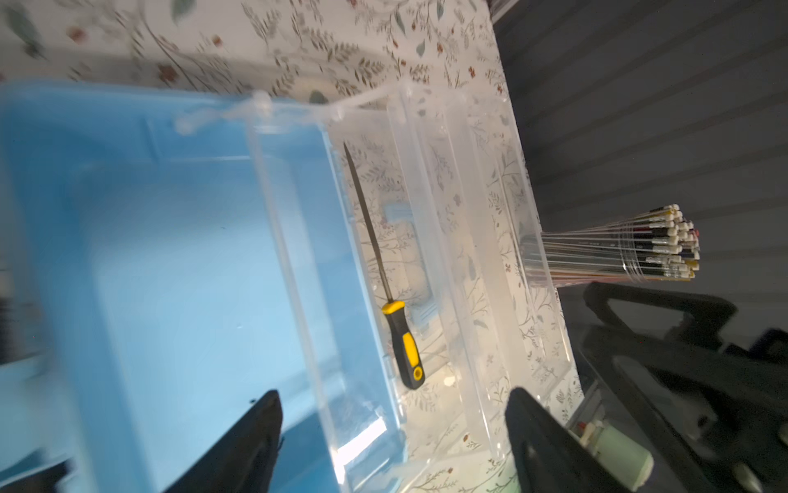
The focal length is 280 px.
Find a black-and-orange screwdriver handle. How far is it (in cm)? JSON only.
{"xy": [406, 351], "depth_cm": 19.7}
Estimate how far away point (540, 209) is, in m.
0.564
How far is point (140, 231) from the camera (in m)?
0.188
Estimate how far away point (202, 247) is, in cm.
20.8
